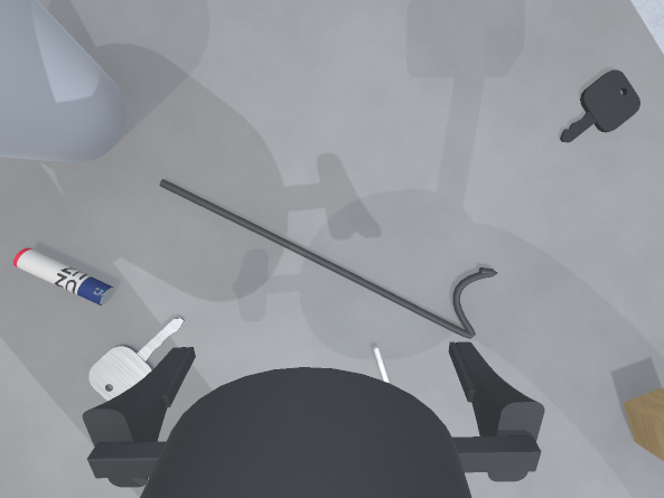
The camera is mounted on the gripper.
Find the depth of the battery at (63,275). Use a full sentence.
Looking through the camera, the battery at (63,275) is about 0.186 m away.
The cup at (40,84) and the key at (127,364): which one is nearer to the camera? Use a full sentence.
Looking at the cup at (40,84) and the key at (127,364), the camera sits closer to the cup.
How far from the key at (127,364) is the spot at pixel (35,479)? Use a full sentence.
The straight-line distance between the spot at pixel (35,479) and the key at (127,364) is 0.078 m.
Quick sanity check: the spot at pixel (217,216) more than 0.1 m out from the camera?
yes
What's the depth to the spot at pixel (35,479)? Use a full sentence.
The distance between the camera and the spot at pixel (35,479) comes out to 0.202 m.
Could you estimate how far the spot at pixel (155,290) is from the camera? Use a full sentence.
The spot at pixel (155,290) appears at a camera distance of 0.199 m.
